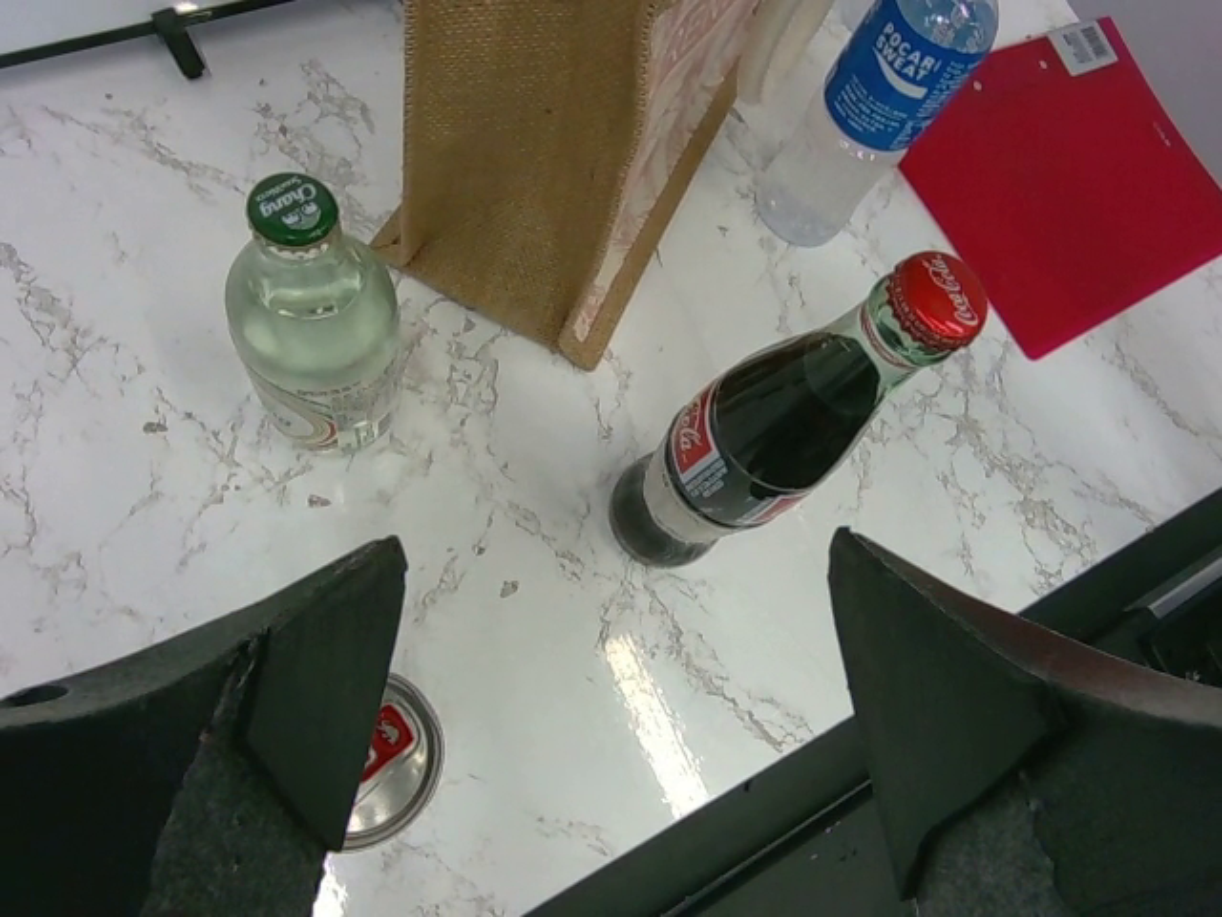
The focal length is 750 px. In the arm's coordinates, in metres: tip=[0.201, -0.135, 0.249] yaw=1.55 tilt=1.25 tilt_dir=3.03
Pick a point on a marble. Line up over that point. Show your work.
Marble: at (608, 692)
Where the gripper would land: (496, 669)
Offset right in the image ≈ 0.056 m
Offset up in the image ≈ -0.010 m
Image right, in the arm's axes = (cos(yaw), sin(yaw)) = (cos(1.55), sin(1.55)) = (0.021, 1.000)
Image up, in the arm's axes = (-sin(yaw), cos(yaw)) = (-1.000, 0.021)
Move = offset right · image right + offset up · image up = 0.056 · (0.021, 1.000) + (-0.010) · (-1.000, 0.021) = (0.011, 0.056) m
Goal = tip + move = (0.201, -0.135) + (0.011, 0.056) = (0.212, -0.079) m
Length of the move = √(0.011² + 0.056²) = 0.057 m
Lined up already (within 0.02 m)? 0.057 ≥ 0.02, so no
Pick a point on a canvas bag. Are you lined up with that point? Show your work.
Canvas bag: at (562, 119)
Where the gripper would land: (496, 669)
Offset right in the image ≈ 0.001 m
Offset up in the image ≈ 0.202 m
Image right, in the arm's axes = (cos(yaw), sin(yaw)) = (cos(1.55), sin(1.55)) = (0.021, 1.000)
Image up, in the arm's axes = (-sin(yaw), cos(yaw)) = (-1.000, 0.021)
Move = offset right · image right + offset up · image up = 0.001 · (0.021, 1.000) + 0.202 · (-1.000, 0.021) = (-0.202, 0.005) m
Goal = tip + move = (0.201, -0.135) + (-0.202, 0.005) = (-0.001, -0.130) m
Length of the move = √((-0.202)² + 0.005²) = 0.202 m
Lined up (within 0.02 m)? 0.202 ≥ 0.02, so no
